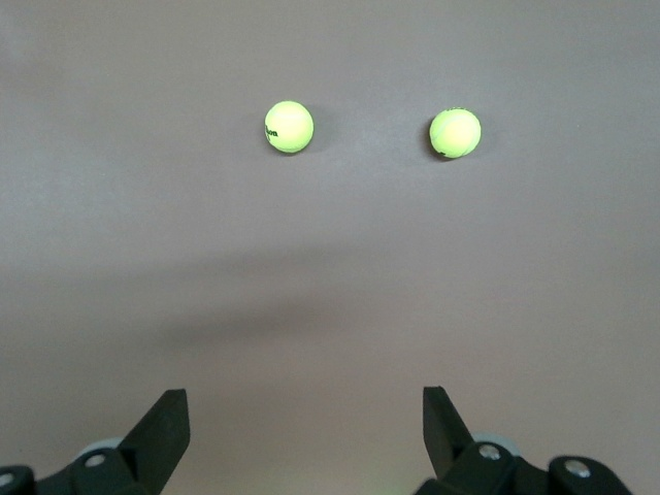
The z-distance from the camera to pixel (x=225, y=437) is 653 mm.
The camera is separated from pixel (x=337, y=331) by 625 mm.
The camera's distance to pixel (x=565, y=218) comes out to 597 mm.
